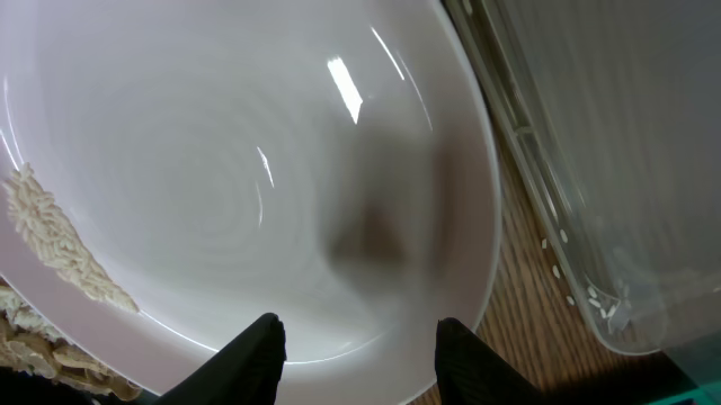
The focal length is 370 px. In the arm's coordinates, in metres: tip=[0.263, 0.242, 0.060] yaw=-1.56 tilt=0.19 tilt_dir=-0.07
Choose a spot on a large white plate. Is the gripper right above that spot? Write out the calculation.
Large white plate: pixel (216, 123)
Going straight down, the gripper lands at: (357, 247)
Offset right in the image ≈ -0.053 m
Offset up in the image ≈ 0.051 m
Image right, in the arm's axes = (cos(yaw), sin(yaw)) = (cos(-1.56), sin(-1.56)) = (0.011, -1.000)
Image up, in the arm's axes = (-sin(yaw), cos(yaw)) = (1.000, 0.011)
Move = offset right × image right + offset up × image up = -0.053 × (0.011, -1.000) + 0.051 × (1.000, 0.011) = (0.050, 0.054) m
New position = tip + move = (0.263, 0.242) + (0.050, 0.054) = (0.313, 0.296) m
Length of the move = √(0.050² + 0.054²) = 0.074 m
Lined up (within 0.02 m)? 0.074 ≥ 0.02, so no
